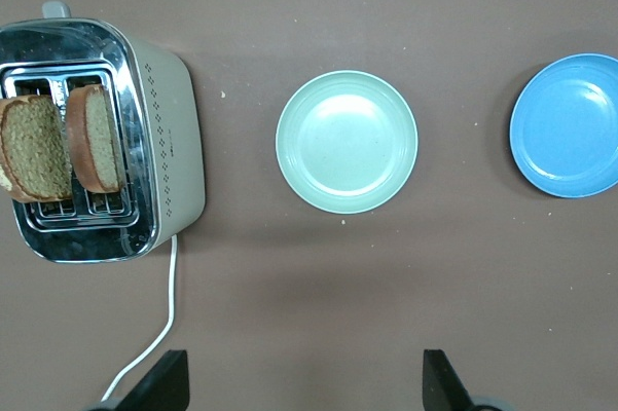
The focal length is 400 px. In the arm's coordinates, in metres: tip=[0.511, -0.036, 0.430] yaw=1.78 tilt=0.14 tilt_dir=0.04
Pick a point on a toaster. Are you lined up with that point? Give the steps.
Toaster: pixel (165, 132)
Where the gripper would land: (331, 185)
Offset right in the image ≈ -0.183 m
Offset up in the image ≈ 0.086 m
Image right, in the arm's axes = (cos(yaw), sin(yaw)) = (cos(1.78), sin(1.78)) = (-0.208, 0.978)
Image up, in the arm's axes = (-sin(yaw), cos(yaw)) = (-0.978, -0.208)
Move = offset right × image right + offset up × image up = -0.183 × (-0.208, 0.978) + 0.086 × (-0.978, -0.208) = (-0.046, -0.197) m
Goal = tip + move = (0.511, -0.036) + (-0.046, -0.197) = (0.465, -0.233) m
Length of the move = √((-0.046)² + (-0.197)²) = 0.202 m
Lined up (within 0.02 m)? 0.202 ≥ 0.02, so no
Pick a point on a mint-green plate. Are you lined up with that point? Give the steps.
Mint-green plate: pixel (347, 141)
Where the gripper would land: (331, 185)
Offset right in the image ≈ 0.024 m
Offset up in the image ≈ 0.063 m
Image right, in the arm's axes = (cos(yaw), sin(yaw)) = (cos(1.78), sin(1.78)) = (-0.208, 0.978)
Image up, in the arm's axes = (-sin(yaw), cos(yaw)) = (-0.978, -0.208)
Move = offset right × image right + offset up × image up = 0.024 × (-0.208, 0.978) + 0.063 × (-0.978, -0.208) = (-0.067, 0.010) m
Goal = tip + move = (0.511, -0.036) + (-0.067, 0.010) = (0.444, -0.026) m
Length of the move = √((-0.067)² + 0.010²) = 0.068 m
Lined up (within 0.02 m)? 0.068 ≥ 0.02, so no
